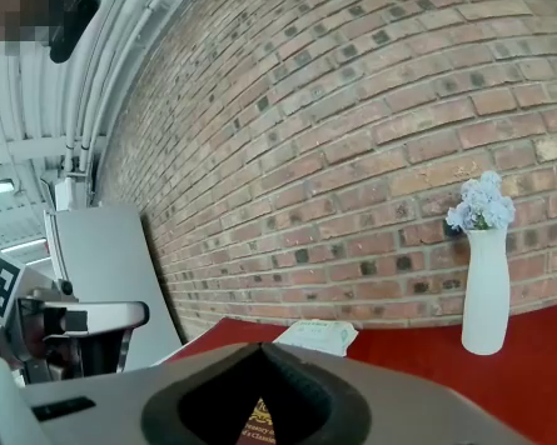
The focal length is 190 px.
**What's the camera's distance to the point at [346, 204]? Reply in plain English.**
That's 45.2 cm.

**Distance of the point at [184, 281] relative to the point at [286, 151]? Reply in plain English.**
Looks like 84.7 cm.

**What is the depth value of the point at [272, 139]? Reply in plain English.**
Approximately 53.7 cm.

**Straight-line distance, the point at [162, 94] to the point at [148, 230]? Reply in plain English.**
It's about 84.4 cm.

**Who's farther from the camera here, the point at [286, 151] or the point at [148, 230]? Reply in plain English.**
The point at [148, 230].

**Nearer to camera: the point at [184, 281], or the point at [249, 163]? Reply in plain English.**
The point at [249, 163], by the look of it.

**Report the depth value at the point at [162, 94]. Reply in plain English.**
The camera is 83.4 cm from the point at [162, 94].

